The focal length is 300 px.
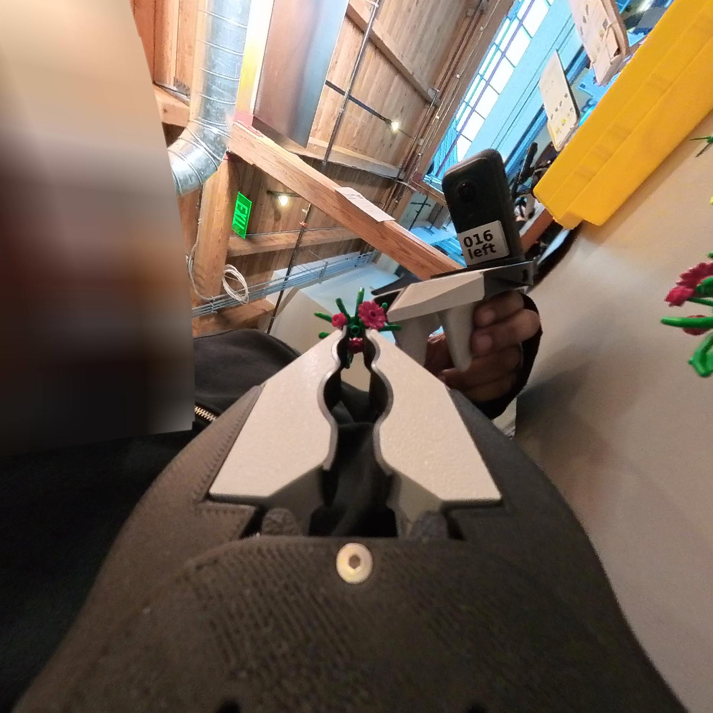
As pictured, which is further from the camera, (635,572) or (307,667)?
(635,572)

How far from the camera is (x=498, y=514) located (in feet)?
0.200

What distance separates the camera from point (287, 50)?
2.034 m

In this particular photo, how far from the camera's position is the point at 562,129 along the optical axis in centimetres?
189.7

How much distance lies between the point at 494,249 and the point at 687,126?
31.5 centimetres

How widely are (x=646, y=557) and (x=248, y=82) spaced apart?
9.828ft

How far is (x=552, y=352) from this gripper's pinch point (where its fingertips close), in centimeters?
20.2

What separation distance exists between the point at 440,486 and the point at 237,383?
27.3cm

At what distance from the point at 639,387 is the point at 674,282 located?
8.3cm

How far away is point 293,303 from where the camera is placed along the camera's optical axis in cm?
487.5

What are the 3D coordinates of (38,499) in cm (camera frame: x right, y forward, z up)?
(-19.2, 18.1, -8.6)

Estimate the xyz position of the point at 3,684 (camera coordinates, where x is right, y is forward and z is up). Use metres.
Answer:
(-0.159, 0.135, -0.148)

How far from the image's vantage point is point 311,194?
2.129 meters

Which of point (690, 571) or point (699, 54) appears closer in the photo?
point (690, 571)

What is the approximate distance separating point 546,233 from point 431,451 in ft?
2.619

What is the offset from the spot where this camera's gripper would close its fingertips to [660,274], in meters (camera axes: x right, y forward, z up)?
(0.194, 0.038, 0.038)

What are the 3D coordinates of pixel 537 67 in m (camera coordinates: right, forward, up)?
(2.936, 4.842, 4.686)

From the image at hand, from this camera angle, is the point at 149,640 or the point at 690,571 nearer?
the point at 149,640

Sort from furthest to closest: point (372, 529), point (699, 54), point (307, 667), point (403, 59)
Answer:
point (403, 59)
point (699, 54)
point (372, 529)
point (307, 667)

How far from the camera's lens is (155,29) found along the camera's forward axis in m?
2.011

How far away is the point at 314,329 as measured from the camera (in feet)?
15.749

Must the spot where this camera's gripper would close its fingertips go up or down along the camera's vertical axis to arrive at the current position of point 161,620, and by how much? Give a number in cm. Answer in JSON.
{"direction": "down", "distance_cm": 5.3}

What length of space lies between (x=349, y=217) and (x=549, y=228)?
162.2 cm

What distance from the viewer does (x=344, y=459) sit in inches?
10.86

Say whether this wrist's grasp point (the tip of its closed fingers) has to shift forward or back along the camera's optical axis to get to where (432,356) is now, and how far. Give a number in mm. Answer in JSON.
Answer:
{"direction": "forward", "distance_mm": 99}

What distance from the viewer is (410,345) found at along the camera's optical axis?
204 millimetres

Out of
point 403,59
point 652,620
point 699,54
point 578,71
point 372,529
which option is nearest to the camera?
point 652,620
